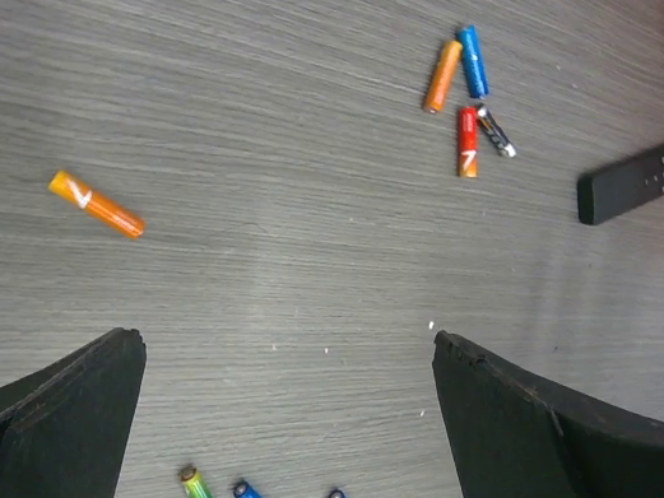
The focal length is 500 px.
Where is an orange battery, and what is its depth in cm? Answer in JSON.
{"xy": [66, 186], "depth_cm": 21.2}
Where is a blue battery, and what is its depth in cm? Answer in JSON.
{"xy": [245, 494], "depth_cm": 27.8}
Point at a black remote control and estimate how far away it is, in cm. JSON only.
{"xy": [617, 189], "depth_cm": 38.5}
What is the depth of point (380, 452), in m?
0.33
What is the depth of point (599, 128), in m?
0.38
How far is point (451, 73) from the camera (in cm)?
29.5
